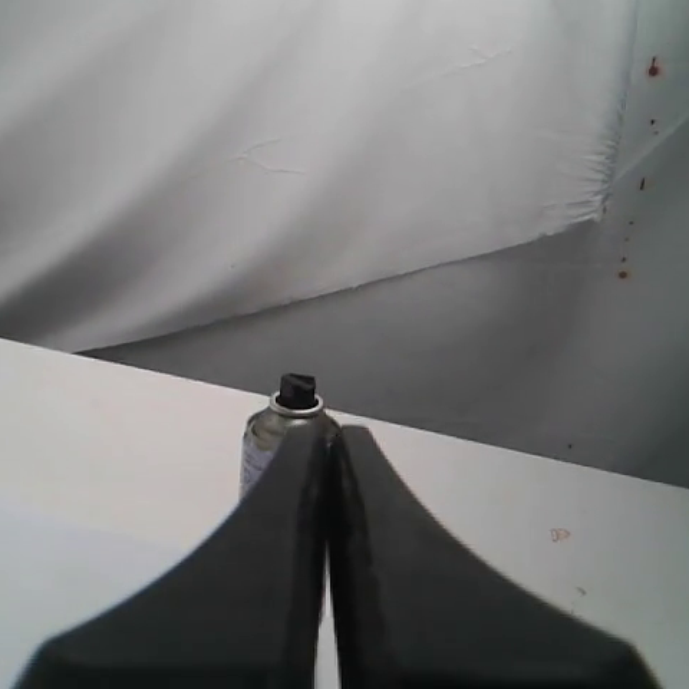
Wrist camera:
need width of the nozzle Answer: 2.2 cm
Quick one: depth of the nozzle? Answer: 41.2 cm
